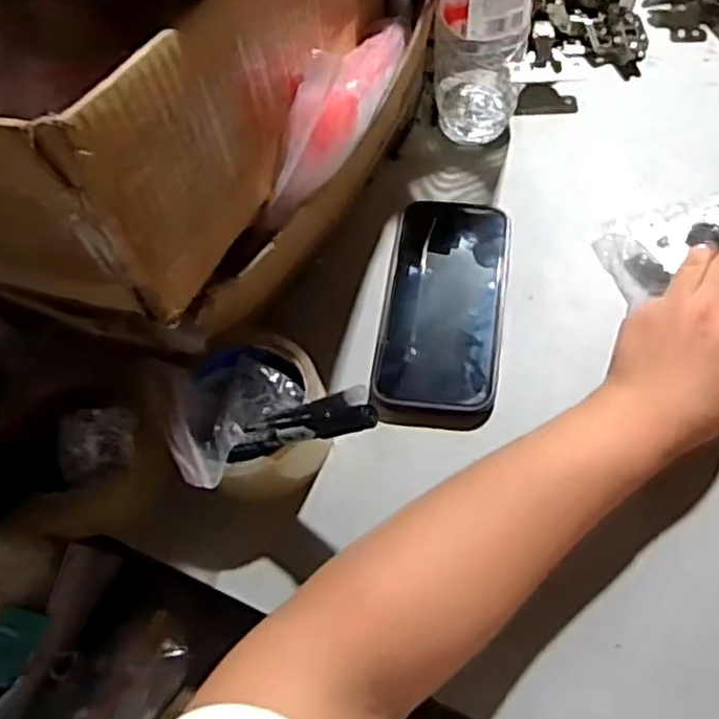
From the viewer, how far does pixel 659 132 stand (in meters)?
0.558

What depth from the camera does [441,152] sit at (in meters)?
0.580

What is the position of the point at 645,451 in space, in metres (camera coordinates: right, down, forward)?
(0.155, 0.049, 0.383)

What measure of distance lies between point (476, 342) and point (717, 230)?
7.42 inches

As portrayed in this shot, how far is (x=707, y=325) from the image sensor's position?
400 millimetres

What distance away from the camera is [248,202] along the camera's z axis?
0.394 meters

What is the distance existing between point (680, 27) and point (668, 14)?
0.020m

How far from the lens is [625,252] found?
49.7 centimetres

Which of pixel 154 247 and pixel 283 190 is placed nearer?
pixel 154 247

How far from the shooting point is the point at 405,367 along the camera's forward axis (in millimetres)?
485

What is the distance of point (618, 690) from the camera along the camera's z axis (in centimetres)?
39.9

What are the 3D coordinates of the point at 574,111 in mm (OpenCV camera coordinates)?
(180, -206, 578)

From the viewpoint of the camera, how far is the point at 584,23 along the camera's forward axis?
59.6 cm

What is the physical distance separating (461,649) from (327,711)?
72 millimetres

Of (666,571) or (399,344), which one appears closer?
(666,571)

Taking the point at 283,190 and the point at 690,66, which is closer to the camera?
the point at 283,190

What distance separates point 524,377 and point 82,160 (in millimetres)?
301

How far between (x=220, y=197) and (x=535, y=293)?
0.791 ft

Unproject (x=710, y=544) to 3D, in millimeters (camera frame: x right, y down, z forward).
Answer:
(207, 108, 416)

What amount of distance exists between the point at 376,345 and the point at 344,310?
0.045 metres

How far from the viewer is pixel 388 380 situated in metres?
0.484

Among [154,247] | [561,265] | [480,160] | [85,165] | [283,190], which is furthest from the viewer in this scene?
[480,160]

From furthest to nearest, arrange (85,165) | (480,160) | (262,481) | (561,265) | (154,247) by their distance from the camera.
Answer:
(480,160) → (561,265) → (262,481) → (154,247) → (85,165)
